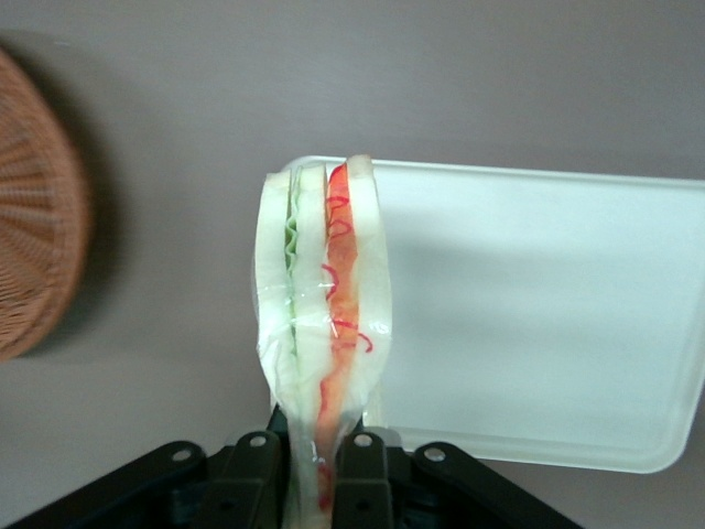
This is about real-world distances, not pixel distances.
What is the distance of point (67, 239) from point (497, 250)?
34.3 centimetres

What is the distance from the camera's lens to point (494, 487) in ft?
0.32

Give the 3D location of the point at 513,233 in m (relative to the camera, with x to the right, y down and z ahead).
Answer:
(0.132, -0.031, 0.356)

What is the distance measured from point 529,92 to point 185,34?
27.6 cm

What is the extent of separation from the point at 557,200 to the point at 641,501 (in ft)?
1.01

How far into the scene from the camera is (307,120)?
349 mm

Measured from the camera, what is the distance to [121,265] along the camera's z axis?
1.275 ft

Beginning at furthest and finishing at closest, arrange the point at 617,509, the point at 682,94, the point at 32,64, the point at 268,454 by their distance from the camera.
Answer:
the point at 617,509, the point at 32,64, the point at 682,94, the point at 268,454

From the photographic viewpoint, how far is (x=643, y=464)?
1.306ft

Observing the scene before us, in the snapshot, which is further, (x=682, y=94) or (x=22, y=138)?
(x=22, y=138)

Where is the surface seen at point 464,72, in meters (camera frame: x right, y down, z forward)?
(0.085, -0.154, 0.332)

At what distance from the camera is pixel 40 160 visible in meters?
0.36

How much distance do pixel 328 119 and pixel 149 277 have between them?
0.22 m

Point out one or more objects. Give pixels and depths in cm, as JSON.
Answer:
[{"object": "tray", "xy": [529, 320], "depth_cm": 37.3}, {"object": "sandwich", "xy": [322, 365], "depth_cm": 13.3}, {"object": "basket", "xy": [39, 220], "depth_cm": 37.0}]

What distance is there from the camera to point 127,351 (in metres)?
0.41

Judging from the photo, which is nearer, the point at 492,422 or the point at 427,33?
the point at 427,33

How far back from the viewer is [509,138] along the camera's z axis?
34.0cm

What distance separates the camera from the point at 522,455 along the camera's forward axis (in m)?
0.41
